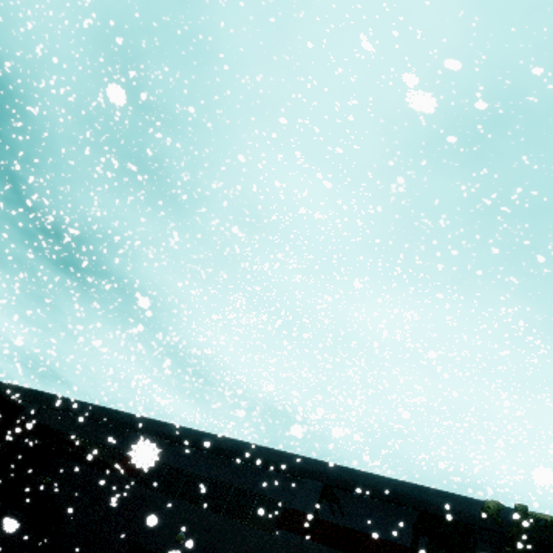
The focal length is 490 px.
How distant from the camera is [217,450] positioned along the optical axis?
24.0m

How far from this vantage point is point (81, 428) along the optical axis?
2959 cm

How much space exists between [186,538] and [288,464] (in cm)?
599

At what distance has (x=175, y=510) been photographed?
2267 centimetres

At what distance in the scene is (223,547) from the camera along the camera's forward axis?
20328mm

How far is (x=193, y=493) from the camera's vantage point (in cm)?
2311

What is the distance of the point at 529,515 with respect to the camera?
16.6m

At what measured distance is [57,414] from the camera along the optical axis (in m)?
31.5

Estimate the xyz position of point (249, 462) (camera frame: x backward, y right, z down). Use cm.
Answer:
(-2276, -134, 932)

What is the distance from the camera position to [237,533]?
20.6 metres

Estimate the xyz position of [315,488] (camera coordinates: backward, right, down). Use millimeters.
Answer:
(-20472, 1719, 9577)

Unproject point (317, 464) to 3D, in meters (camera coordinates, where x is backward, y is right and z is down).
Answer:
(-21.31, 1.84, 8.77)

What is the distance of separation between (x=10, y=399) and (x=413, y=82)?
25.0 metres

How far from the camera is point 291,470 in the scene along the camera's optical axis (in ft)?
70.8
